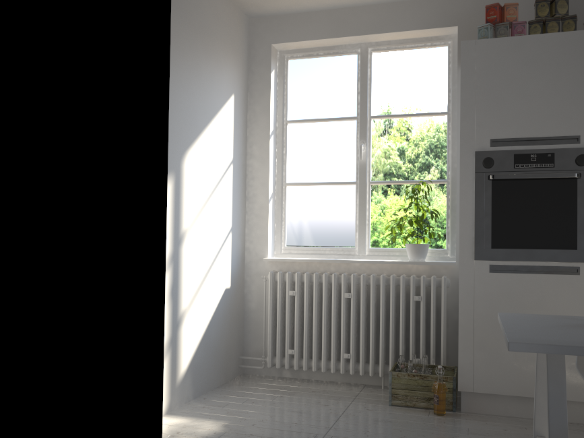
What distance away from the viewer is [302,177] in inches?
173

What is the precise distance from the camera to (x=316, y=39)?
13.9 feet

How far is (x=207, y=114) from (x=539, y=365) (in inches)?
94.5

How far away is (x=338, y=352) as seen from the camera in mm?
4030

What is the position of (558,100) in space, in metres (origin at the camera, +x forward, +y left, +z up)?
(3.27, -1.44, 0.64)

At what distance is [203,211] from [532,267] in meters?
1.91

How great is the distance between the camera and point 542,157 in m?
3.26

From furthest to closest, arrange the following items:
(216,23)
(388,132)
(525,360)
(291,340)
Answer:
(388,132), (291,340), (216,23), (525,360)

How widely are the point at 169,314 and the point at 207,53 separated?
5.30 feet

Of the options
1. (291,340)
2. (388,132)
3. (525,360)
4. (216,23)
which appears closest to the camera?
(525,360)

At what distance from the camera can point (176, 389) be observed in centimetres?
330

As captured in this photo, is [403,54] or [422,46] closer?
[422,46]

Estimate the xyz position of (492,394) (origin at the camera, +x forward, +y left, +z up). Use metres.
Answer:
(3.33, -1.11, -0.98)

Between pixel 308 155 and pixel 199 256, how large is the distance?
49.8 inches

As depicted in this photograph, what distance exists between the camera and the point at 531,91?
10.9ft

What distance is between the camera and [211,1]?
12.3ft

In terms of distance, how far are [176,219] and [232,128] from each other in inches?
40.1

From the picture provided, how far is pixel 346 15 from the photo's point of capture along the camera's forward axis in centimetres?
416

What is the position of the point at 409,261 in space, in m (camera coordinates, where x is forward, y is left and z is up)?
(3.94, -0.77, -0.28)

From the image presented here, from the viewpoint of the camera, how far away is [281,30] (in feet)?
14.1

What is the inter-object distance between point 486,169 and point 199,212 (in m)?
1.67

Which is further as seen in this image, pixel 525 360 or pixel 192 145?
pixel 192 145

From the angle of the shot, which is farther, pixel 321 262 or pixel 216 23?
pixel 321 262
